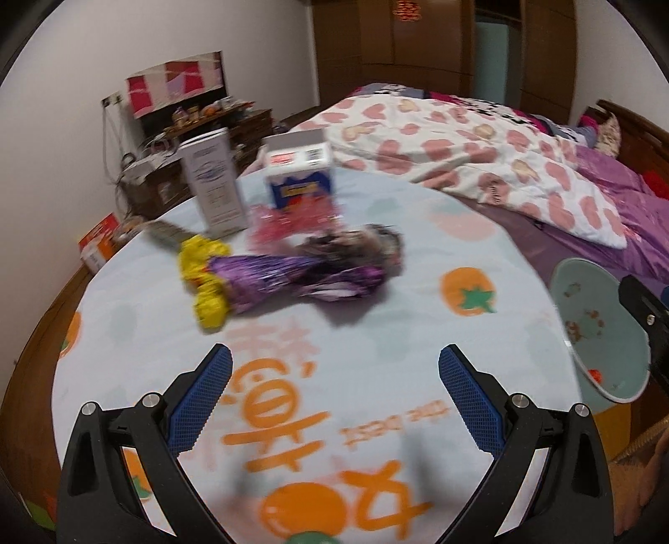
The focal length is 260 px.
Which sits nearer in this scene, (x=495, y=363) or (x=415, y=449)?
(x=415, y=449)

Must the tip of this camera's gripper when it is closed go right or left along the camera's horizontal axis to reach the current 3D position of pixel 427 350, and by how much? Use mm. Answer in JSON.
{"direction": "right", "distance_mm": 72}

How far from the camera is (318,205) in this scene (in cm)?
24.5

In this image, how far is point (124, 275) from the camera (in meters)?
0.266

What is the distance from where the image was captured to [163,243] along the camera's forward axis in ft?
0.988

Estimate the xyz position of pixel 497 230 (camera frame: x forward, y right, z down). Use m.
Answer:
(0.267, 0.198, -0.054)

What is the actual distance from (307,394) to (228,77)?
2.888 m

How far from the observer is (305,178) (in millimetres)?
265

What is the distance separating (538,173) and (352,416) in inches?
34.79

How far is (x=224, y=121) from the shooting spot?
1.771 metres

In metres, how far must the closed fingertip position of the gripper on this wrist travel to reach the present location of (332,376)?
0.064

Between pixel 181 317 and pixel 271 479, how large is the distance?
0.567 ft

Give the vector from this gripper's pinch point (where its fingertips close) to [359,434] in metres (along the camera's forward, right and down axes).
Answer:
(0.018, 0.017, 0.071)

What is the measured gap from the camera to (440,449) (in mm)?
131

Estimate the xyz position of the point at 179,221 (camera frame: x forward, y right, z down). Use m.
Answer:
(0.339, -0.240, -0.083)

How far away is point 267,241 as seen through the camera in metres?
0.266

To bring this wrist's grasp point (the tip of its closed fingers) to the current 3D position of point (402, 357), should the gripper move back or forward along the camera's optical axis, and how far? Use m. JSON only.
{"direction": "forward", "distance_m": 0.055}

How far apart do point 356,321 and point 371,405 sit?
7.3 centimetres

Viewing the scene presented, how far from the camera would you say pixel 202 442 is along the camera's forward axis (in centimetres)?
14.3

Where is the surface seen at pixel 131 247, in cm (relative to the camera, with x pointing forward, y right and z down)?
(30.3, -31.3, -4.3)

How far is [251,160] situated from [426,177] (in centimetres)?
191.2

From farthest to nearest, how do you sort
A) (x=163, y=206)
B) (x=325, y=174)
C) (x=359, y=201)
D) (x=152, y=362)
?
(x=163, y=206) > (x=359, y=201) > (x=325, y=174) > (x=152, y=362)

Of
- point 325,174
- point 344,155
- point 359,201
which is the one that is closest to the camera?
point 325,174

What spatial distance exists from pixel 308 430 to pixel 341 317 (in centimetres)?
9.7

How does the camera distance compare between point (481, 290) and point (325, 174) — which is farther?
point (325, 174)

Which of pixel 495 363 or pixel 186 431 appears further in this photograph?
pixel 495 363

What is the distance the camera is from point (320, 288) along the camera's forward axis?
0.724 ft
